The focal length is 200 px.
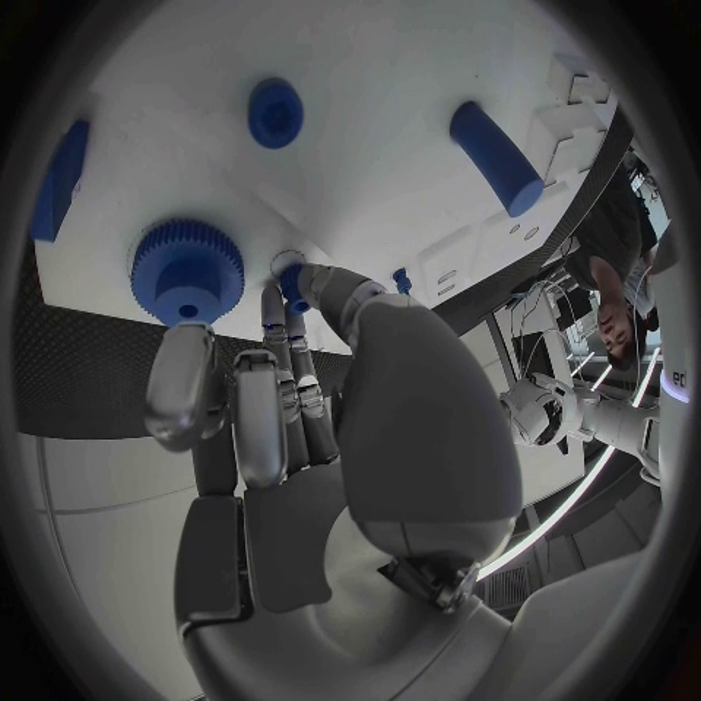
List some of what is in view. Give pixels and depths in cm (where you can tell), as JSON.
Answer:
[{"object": "round blue cap", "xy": [275, 113]}, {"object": "blue gear", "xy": [186, 270], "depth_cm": 6.8}, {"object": "board", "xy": [380, 75]}, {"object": "cylinder", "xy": [498, 156]}, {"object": "small blue peg", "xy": [294, 282]}]

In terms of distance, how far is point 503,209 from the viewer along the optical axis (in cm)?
12.7

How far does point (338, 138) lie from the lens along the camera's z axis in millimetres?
63

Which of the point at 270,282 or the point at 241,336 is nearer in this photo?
the point at 270,282

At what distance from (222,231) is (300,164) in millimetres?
46

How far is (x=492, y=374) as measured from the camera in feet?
3.706

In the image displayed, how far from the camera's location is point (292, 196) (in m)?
0.081

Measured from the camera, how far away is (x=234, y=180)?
2.43 inches

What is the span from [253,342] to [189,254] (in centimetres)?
14.4

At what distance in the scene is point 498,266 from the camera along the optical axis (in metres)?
0.237

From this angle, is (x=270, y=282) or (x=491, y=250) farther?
(x=491, y=250)

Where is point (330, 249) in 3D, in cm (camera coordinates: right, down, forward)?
(-1.0, -5.4, 12.3)

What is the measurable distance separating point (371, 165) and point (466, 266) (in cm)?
18.2

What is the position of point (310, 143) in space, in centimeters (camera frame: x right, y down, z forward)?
(-1.4, -6.7, 6.2)

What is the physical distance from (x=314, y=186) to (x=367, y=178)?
27mm

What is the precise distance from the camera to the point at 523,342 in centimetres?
64.9

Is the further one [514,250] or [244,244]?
[514,250]

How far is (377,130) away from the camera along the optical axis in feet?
0.207
